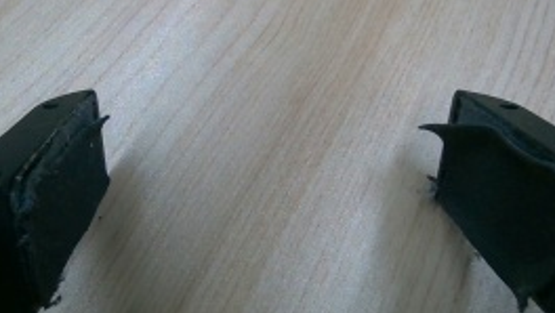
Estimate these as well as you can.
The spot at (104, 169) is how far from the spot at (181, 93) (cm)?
Close to 2.7 centimetres.
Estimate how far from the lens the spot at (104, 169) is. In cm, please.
9.7 centimetres.
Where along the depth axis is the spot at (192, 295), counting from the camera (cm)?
The camera is 9.4 centimetres from the spot at (192, 295).
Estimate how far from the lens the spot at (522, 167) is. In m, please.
It's roughly 0.076 metres from the lens.
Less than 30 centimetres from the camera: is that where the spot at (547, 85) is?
Yes.
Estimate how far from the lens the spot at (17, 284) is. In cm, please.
Its depth is about 6.4 centimetres.
